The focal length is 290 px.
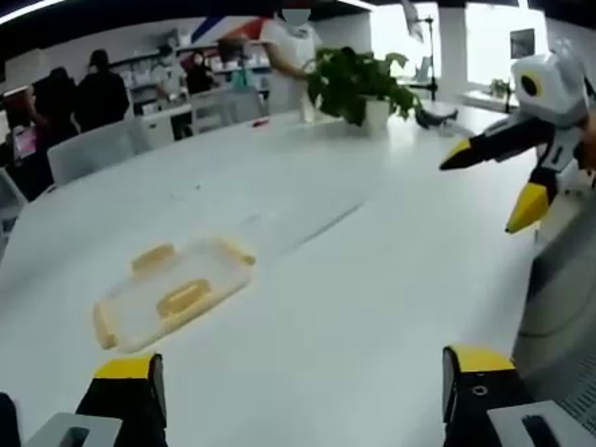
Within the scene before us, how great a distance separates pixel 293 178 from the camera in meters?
0.564

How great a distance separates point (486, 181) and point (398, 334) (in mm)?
442

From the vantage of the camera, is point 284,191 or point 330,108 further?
point 330,108

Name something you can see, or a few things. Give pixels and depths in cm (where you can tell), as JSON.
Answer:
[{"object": "potted plant", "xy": [358, 84], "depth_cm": 73.7}, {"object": "clear plastic food container", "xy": [172, 291]}]

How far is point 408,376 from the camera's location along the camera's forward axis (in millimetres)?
191

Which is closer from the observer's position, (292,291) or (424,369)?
(424,369)

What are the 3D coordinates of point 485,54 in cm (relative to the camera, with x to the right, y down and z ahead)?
(343.3, -311.5, 373.6)

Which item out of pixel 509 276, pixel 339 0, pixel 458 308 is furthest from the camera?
pixel 339 0

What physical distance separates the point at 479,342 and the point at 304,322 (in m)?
0.165

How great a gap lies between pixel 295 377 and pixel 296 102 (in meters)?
1.671

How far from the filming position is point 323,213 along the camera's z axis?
429mm

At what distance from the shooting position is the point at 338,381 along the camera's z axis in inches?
7.74

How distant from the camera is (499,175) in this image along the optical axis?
0.518 metres

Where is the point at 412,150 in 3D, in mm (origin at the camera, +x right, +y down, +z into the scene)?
(299, -192, 691)

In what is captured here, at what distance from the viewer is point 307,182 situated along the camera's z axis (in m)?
0.537

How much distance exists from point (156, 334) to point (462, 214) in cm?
43.8

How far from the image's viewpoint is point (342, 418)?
0.553ft

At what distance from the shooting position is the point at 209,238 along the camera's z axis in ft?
1.232
